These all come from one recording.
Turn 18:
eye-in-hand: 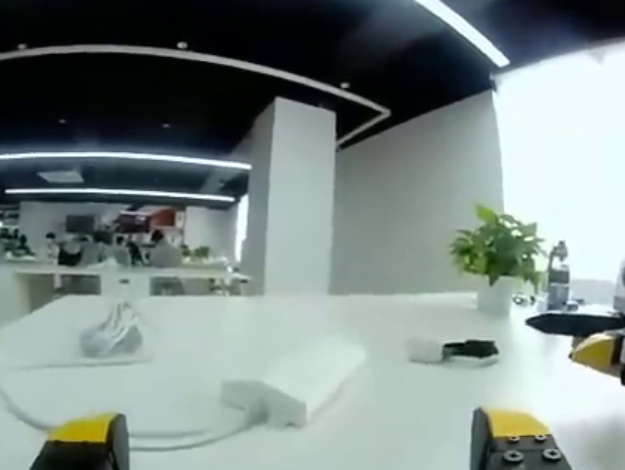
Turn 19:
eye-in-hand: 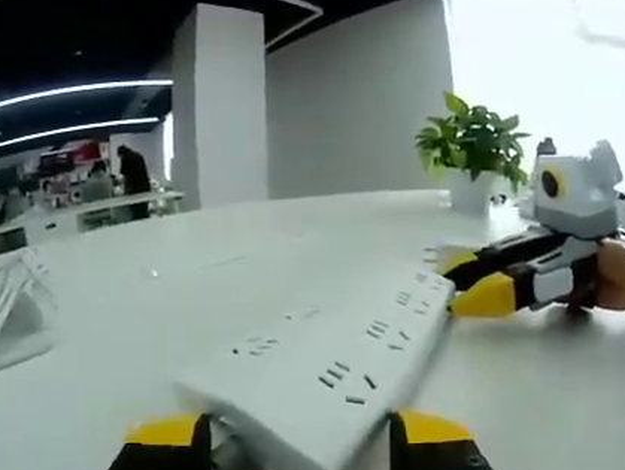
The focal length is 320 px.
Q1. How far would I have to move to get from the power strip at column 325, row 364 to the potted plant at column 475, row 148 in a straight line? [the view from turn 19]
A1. The distance is about 0.87 m.

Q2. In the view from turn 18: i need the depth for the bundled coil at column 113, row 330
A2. Approximately 0.36 m.

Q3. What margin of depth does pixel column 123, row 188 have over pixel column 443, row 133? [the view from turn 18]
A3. Pixel column 123, row 188 is farther by 1.78 m.

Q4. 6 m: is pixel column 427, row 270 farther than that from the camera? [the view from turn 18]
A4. no

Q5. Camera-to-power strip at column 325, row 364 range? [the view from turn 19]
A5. That's 0.12 m.

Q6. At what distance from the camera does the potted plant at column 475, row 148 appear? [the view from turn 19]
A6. About 0.79 m from the camera.

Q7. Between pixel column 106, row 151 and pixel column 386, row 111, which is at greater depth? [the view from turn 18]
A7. Pixel column 106, row 151 is further away.

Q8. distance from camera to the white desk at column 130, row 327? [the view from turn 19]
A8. Roughly 0.22 m from the viewpoint.

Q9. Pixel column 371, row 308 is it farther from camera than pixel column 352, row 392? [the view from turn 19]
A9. yes

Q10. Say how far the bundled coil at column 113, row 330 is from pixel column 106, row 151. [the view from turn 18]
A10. Straight line: 4.85 m.

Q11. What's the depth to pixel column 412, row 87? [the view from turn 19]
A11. 2.33 m from the camera.

